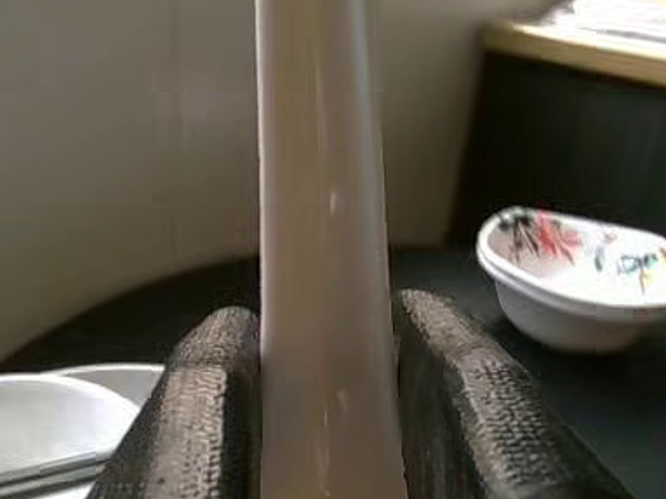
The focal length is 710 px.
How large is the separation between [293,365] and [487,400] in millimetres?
30

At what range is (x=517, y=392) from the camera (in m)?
0.07

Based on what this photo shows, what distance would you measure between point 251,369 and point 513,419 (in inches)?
1.25

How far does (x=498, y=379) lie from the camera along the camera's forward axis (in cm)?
7.4

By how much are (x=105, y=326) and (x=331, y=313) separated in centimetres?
39.7

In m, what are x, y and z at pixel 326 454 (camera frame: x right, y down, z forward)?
(-0.001, 0.027, 0.091)

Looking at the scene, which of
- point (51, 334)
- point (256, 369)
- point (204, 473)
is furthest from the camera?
point (51, 334)

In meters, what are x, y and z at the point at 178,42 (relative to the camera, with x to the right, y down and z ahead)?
(-0.106, -0.141, 0.479)

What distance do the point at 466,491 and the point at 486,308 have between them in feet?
1.60

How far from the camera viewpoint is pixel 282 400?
91mm

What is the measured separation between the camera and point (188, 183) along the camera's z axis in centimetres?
52.9

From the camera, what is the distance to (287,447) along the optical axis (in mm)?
90

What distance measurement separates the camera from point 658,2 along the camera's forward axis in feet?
2.34

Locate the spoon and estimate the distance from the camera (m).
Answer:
[312,183], 0.098 m

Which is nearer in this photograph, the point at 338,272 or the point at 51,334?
the point at 338,272

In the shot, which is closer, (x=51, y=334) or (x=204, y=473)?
(x=204, y=473)

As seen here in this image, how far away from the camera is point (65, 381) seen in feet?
1.01

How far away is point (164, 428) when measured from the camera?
6.5 cm
